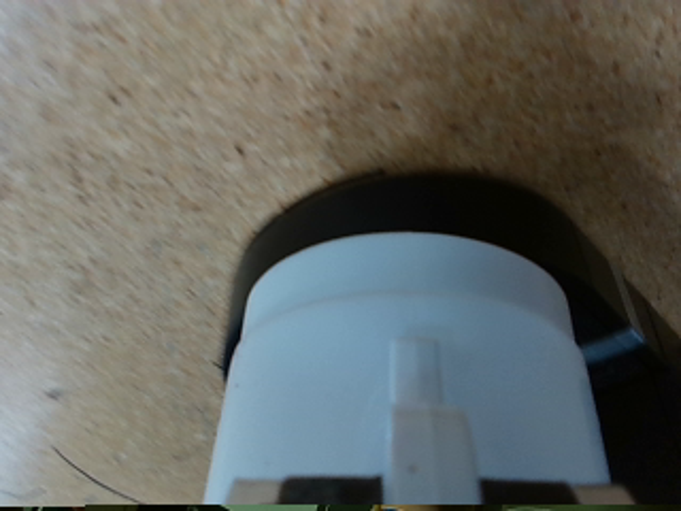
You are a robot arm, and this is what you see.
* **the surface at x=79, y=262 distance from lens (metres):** 0.204
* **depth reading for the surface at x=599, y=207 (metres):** 0.191
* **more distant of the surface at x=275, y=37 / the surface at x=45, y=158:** surface at x=45, y=158
